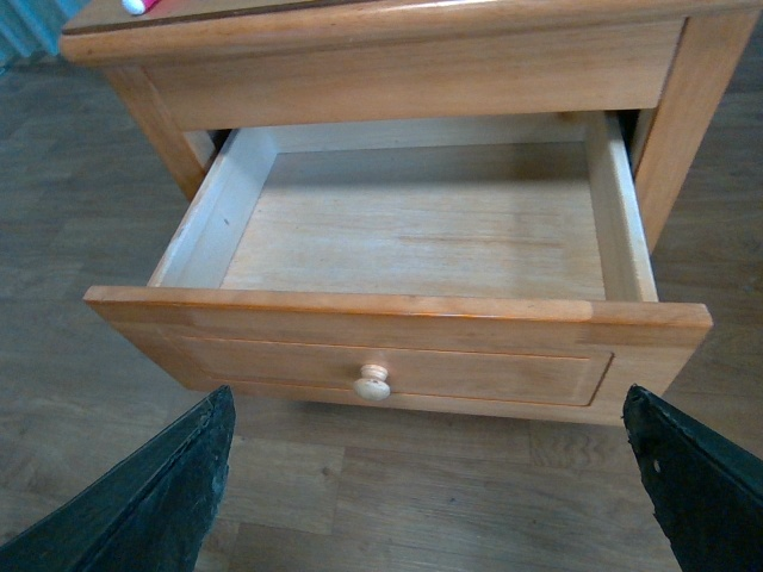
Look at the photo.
**Which side of the fingers is the wooden furniture leg at [713, 41] on, and how far over, in centimetres?**
For the wooden furniture leg at [713, 41]: 19 centimeters to the right.

**Ignoring left-right and up-down, how far ahead of the fingers along the gripper's pointing direction is the wooden furniture leg at [713, 41], in centimetres?**
24 centimeters in the pointing direction.

**In order to align with the drawer at [461, 255], should the arm translate left or right?**
Confirmed: right.

**Determine if the end effector, advanced 40 centimeters along its pointing direction, would still be short of the drawer at [461, 255]. Answer yes or no.**
no

